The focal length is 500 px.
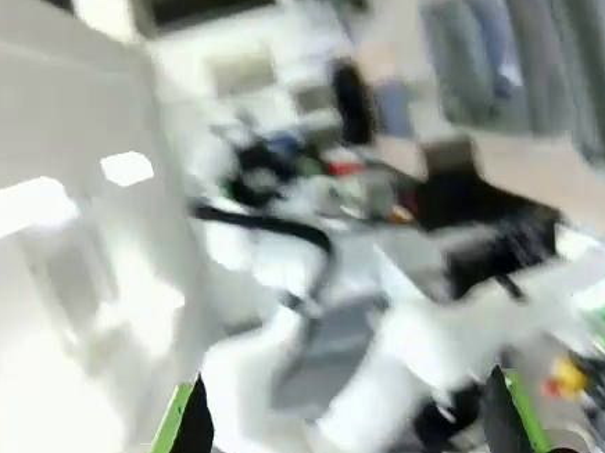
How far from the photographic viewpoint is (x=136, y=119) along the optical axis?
5.029 m

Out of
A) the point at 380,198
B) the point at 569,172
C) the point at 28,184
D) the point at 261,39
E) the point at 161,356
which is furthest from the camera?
the point at 261,39

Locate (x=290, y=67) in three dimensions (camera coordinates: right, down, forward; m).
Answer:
(-0.138, -1.861, 5.763)

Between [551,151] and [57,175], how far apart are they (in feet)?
9.909

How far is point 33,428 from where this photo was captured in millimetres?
1942

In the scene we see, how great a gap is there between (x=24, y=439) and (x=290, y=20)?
16.964 ft

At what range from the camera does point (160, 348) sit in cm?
387.4

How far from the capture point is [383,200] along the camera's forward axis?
2.209m

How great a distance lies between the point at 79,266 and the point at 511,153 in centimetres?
279.6

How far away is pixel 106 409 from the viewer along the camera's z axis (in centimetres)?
267.3

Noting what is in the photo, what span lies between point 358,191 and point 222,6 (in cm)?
438.8

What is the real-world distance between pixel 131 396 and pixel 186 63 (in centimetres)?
412.6

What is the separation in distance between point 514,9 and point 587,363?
0.711 meters

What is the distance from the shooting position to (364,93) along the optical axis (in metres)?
2.328

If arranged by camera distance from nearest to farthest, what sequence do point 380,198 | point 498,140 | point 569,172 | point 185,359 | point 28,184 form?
point 569,172 → point 498,140 → point 380,198 → point 28,184 → point 185,359

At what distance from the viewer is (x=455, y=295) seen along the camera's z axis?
9.318 feet

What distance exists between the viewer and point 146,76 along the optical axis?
18.978ft

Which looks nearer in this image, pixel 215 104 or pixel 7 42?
pixel 7 42

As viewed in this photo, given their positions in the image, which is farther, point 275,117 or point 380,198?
point 275,117

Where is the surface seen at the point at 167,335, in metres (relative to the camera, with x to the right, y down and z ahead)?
(-1.142, 0.916, 4.133)

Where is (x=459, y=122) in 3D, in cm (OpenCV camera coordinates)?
(25.9, -17.3, 80.5)

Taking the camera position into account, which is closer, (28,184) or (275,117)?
(28,184)

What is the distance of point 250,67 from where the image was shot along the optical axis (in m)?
5.787
